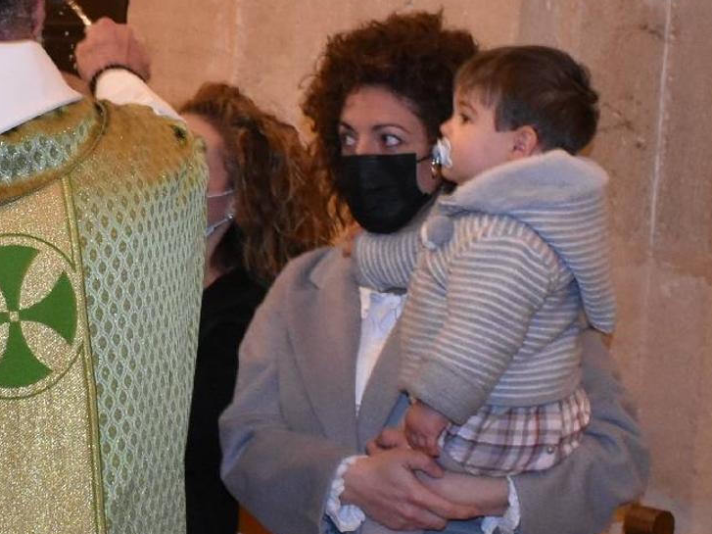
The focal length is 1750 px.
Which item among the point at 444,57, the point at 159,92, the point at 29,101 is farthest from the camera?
the point at 159,92

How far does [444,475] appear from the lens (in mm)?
2186

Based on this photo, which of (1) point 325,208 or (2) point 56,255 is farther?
(1) point 325,208

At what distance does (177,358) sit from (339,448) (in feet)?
0.88

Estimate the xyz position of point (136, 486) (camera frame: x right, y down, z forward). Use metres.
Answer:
(-0.26, 0.26, 2.09)

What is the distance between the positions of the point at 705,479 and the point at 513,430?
1654 millimetres

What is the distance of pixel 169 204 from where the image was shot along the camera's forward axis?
212 cm

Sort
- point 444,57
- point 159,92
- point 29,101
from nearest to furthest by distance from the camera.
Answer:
point 29,101 → point 444,57 → point 159,92

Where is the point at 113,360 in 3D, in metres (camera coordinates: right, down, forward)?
(-0.29, 0.11, 2.06)

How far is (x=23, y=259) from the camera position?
78.4 inches

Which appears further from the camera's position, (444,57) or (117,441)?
(444,57)

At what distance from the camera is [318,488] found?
2.23 metres

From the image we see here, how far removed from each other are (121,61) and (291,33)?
4.11 feet

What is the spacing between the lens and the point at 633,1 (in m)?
3.64

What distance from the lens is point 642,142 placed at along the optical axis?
3.67 m

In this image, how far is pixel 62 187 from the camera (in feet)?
6.63

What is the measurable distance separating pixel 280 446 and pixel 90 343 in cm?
37

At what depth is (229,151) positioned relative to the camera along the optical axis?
2.90 m

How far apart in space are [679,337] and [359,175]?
1.53 meters

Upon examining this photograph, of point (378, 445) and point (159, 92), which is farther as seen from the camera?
point (159, 92)

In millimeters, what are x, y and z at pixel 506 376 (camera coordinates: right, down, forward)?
(189, 138, 2218)

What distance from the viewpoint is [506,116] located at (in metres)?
2.30

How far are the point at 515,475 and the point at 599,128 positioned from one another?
148 cm
